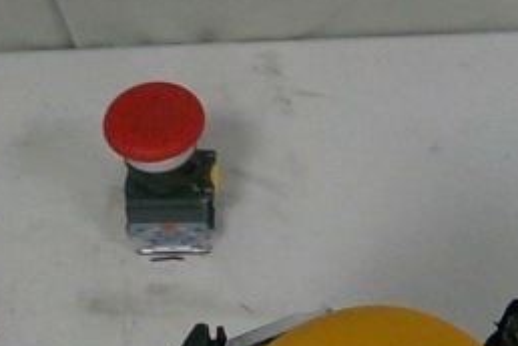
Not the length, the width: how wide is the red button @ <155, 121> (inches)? 1.5 in.
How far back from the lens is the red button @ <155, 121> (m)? 0.301 m.
